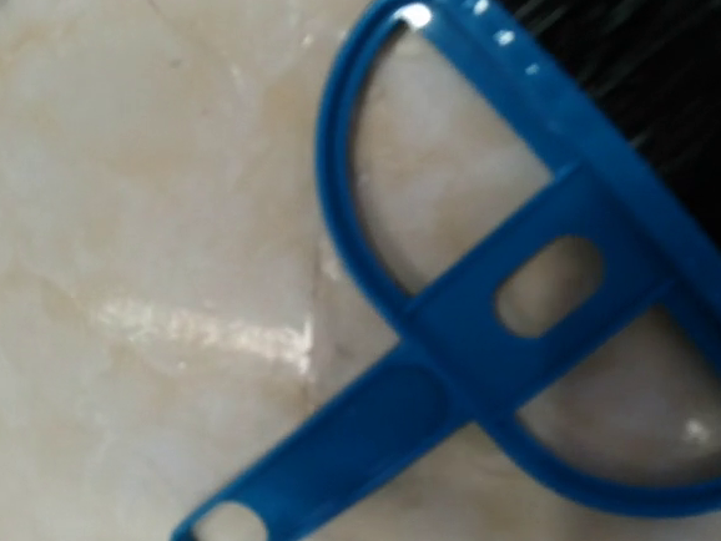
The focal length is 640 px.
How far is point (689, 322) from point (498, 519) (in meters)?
0.052

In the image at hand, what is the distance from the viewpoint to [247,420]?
0.128 metres

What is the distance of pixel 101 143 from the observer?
125 millimetres

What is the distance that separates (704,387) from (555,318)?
3.0 cm

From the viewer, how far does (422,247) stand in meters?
0.112

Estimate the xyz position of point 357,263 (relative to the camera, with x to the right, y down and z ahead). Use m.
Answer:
(-0.001, -0.001, 0.111)

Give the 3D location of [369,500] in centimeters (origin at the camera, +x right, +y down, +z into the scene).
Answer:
(0.2, 4.6, 12.4)

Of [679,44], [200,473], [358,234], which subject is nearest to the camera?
[679,44]

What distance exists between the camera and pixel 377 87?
0.109 m

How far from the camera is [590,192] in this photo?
0.100m

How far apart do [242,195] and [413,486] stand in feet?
0.215

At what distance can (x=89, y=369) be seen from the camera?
0.446 ft

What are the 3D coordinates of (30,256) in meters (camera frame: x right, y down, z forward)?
(-0.075, -0.003, 0.135)

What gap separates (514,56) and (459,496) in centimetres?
8.1

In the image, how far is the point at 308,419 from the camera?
0.122m

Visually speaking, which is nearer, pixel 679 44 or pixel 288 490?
pixel 679 44

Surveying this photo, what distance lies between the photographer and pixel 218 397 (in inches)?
5.05

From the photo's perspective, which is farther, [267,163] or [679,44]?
[267,163]

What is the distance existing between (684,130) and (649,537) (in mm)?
76

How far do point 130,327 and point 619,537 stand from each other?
0.108m

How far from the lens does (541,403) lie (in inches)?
4.39

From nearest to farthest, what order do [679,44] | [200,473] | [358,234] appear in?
[679,44] → [358,234] → [200,473]

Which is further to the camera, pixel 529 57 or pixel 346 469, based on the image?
pixel 346 469
